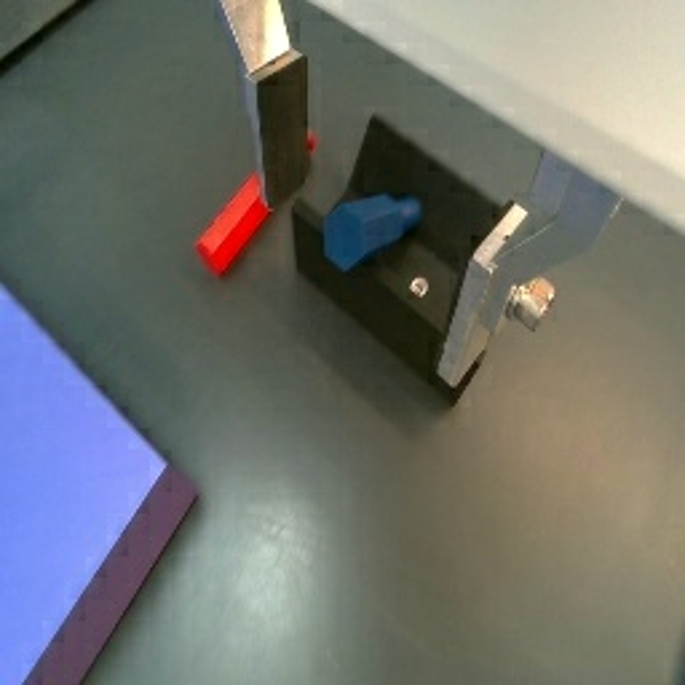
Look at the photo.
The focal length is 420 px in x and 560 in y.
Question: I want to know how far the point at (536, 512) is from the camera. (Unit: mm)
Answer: The depth is 230 millimeters.

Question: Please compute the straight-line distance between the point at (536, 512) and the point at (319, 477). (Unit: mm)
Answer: Approximately 121 millimeters.

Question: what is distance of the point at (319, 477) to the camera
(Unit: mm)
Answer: It's about 234 millimeters away.

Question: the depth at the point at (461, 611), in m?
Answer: Estimated at 0.213 meters.

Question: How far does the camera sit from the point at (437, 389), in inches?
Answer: The camera is 9.9 inches from the point at (437, 389).

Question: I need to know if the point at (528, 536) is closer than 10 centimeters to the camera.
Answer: no

